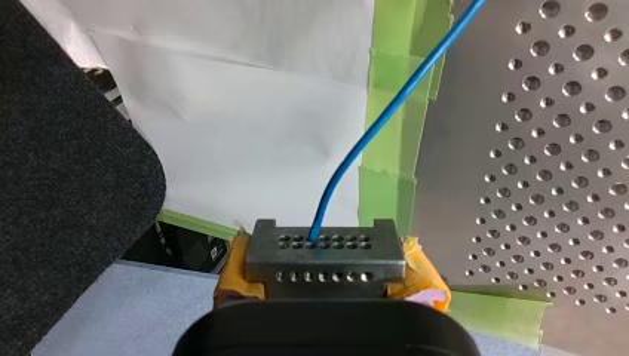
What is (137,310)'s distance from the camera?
1.613 feet

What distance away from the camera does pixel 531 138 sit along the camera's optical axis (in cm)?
26.6

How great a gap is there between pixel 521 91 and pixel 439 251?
6.04 inches

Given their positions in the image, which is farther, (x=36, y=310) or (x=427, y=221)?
(x=36, y=310)

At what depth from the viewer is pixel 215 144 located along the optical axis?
39.6 cm

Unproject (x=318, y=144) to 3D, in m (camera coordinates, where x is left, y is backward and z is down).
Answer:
(-0.001, -0.340, -0.035)

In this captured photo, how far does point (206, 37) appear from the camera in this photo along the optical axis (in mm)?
330

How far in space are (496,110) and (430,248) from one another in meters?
0.14

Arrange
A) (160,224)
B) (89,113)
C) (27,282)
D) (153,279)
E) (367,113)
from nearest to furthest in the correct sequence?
(367,113) < (27,282) < (89,113) < (153,279) < (160,224)

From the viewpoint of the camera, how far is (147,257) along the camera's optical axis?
85.7cm

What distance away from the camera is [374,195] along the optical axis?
0.35 metres

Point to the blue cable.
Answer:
(386,111)

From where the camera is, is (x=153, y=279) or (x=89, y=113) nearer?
(x=89, y=113)

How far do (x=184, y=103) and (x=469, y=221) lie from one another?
0.25 metres

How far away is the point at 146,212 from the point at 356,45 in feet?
0.96

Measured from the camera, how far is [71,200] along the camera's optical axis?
1.366ft

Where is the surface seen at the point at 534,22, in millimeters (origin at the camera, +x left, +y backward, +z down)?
(-109, -225, -84)

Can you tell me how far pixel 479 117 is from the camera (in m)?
0.27
